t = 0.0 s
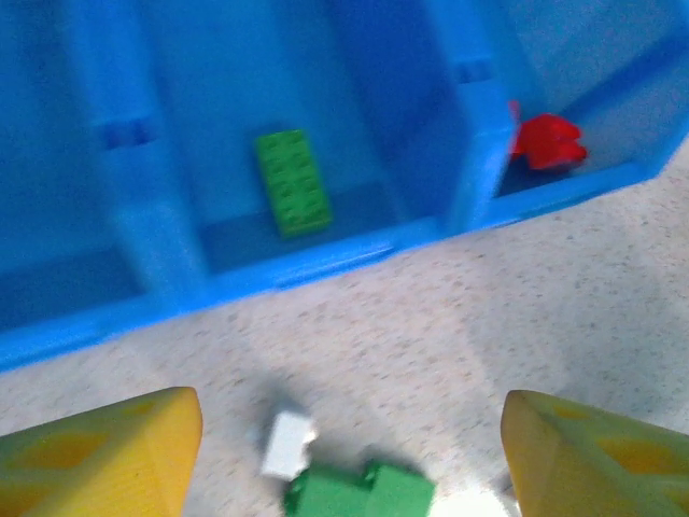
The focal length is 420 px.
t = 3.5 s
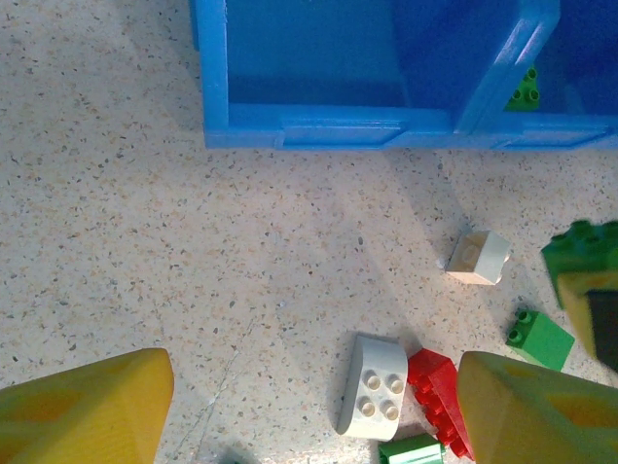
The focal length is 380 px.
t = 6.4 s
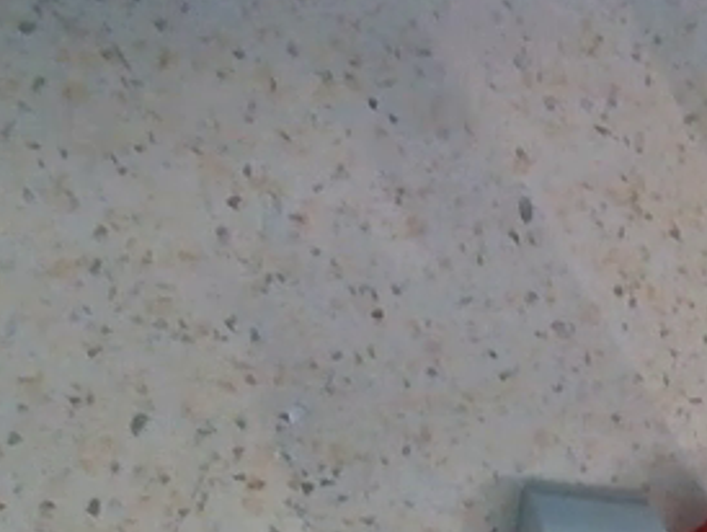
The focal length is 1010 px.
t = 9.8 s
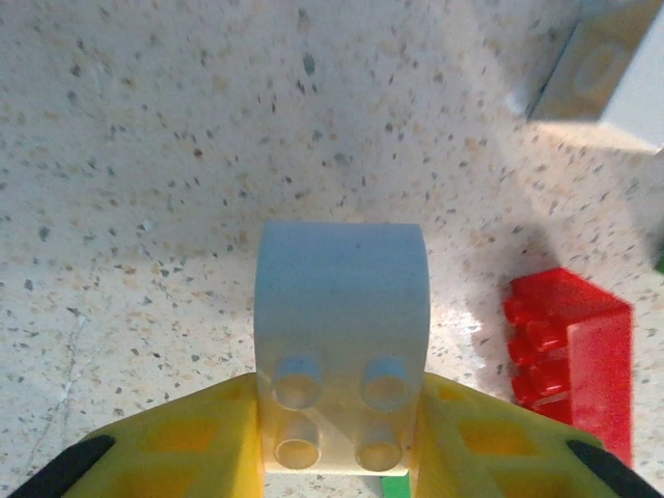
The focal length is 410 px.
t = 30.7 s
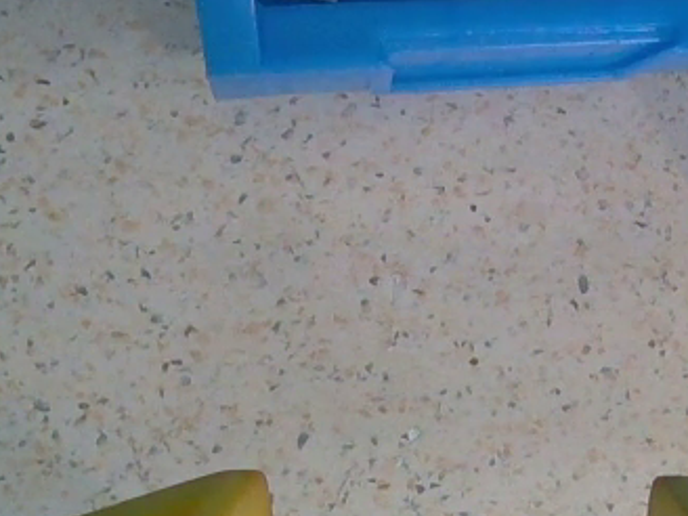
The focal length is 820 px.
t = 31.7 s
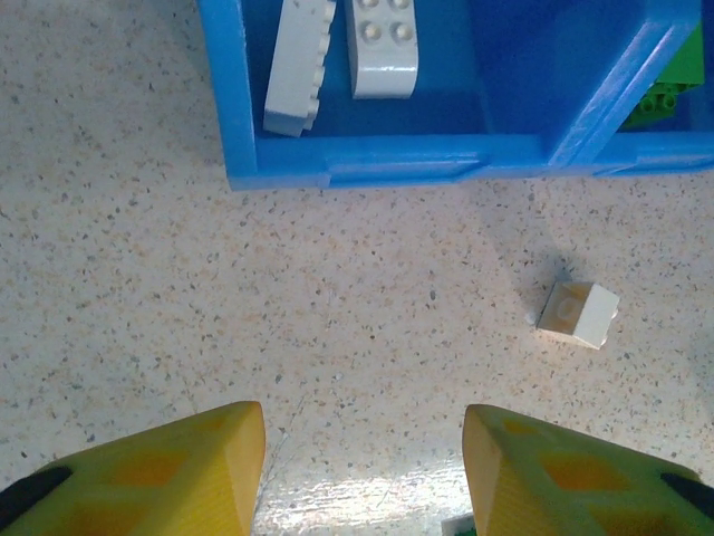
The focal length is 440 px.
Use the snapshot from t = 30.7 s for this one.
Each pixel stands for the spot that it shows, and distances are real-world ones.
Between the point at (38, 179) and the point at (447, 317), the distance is 4.7 in.
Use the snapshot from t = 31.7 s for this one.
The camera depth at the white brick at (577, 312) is 9.1 in.
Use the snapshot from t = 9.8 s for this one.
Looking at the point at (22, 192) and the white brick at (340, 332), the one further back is the point at (22, 192).
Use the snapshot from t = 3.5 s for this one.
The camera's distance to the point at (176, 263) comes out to 9.1 in.
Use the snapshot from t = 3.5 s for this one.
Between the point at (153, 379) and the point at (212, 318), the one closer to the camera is the point at (153, 379).
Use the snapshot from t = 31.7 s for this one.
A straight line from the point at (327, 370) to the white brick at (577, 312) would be 5.4 in long.
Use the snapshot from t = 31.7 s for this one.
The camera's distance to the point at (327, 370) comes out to 9.1 in.
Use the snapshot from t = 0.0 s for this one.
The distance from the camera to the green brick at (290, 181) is 10.2 in.
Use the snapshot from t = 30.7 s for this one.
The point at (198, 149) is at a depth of 9.3 in.
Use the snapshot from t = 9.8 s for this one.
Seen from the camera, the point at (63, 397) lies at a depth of 5.5 in.
